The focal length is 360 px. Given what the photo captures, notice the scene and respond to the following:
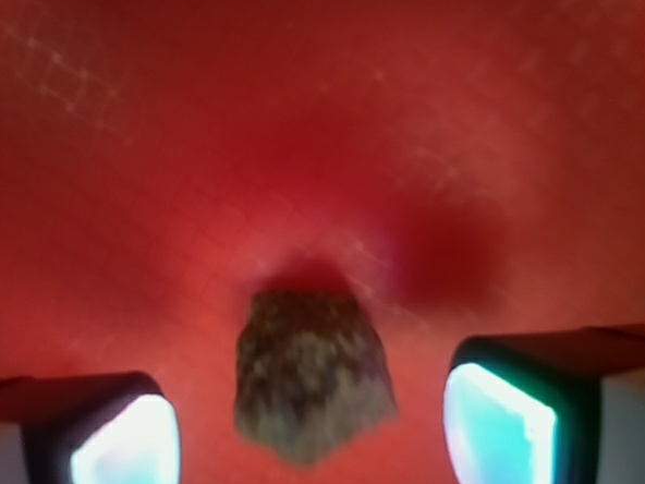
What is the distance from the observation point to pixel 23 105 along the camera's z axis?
0.075m

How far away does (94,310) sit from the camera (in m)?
0.088

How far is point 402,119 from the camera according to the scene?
0.245ft

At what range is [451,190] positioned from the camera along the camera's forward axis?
7.8 cm

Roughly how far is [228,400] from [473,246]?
7.3cm

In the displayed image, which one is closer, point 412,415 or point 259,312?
point 259,312

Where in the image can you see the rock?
[314, 368]

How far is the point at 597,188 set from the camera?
7.7cm

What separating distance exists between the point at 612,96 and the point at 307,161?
66 millimetres

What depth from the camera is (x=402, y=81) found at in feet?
0.238

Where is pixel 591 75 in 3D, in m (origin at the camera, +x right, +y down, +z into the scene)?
(0.056, -0.035, 0.071)

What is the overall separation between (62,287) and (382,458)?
0.097 meters

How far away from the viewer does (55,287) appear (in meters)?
0.087

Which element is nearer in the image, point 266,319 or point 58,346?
point 266,319

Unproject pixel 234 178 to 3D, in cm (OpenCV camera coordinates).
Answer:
(-1.9, -1.4, 7.9)

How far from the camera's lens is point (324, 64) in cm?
7.2

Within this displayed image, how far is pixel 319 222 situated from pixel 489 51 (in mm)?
49

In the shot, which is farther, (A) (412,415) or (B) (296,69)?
(A) (412,415)
